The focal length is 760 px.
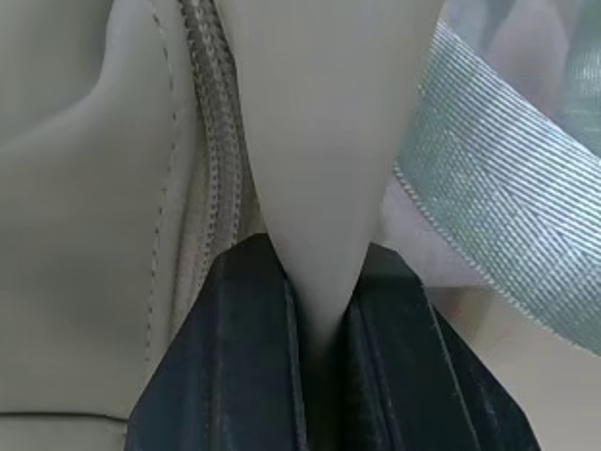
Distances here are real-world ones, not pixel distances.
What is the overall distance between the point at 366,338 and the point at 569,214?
27 mm

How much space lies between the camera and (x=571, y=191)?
82 millimetres

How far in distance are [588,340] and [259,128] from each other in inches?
1.68

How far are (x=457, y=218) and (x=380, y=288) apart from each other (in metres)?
0.015

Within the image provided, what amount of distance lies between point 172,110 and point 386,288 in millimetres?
36

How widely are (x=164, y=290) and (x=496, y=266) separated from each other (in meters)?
0.044

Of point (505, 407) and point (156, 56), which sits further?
point (156, 56)

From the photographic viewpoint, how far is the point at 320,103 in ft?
0.264

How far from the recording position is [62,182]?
0.335ft

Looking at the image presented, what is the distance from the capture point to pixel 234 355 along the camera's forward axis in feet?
0.219

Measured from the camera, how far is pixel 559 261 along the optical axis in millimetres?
82

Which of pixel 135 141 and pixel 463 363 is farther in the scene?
pixel 135 141

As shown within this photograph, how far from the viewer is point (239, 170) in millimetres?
94

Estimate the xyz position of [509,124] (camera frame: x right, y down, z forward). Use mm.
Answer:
(23, -11, 85)

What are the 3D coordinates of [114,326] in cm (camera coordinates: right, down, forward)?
(-2.8, 1.5, 11.2)

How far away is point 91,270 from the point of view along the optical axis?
10.7 cm

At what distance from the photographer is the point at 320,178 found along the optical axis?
0.261 feet

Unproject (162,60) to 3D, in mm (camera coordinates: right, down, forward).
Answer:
(-17, -21, 93)

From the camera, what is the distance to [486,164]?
0.280ft
